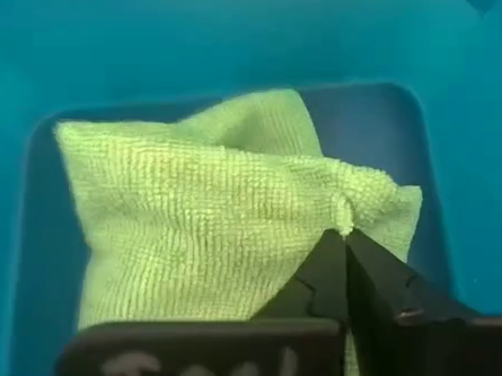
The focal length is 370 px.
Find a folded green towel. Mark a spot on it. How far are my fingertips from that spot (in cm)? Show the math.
Where the fingertips would meet: at (340, 242), depth: about 10.9 cm
Folded green towel: at (214, 210), depth: about 10.6 cm
Forward = object depth - fingertip depth = 10.6 - 10.9 = -0.3 cm
Right of the fingertips: about -3.7 cm
Down from the fingertips: about -1.0 cm
Distance = sqrt(forward^2 + right^2 + down^2) = sqrt((-0.3)^2 + (-3.7)^2 + (-1.0)^2) = 3.8 cm
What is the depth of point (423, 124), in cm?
15.1
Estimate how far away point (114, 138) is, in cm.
10.6
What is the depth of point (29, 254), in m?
0.140
